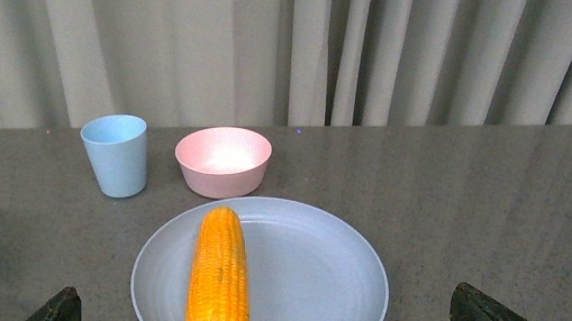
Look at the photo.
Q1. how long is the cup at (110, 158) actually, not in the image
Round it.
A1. 10 centimetres

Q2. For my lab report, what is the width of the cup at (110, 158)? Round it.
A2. 7 centimetres

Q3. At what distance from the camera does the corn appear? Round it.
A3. 35 centimetres

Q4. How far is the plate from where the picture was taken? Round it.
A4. 42 centimetres

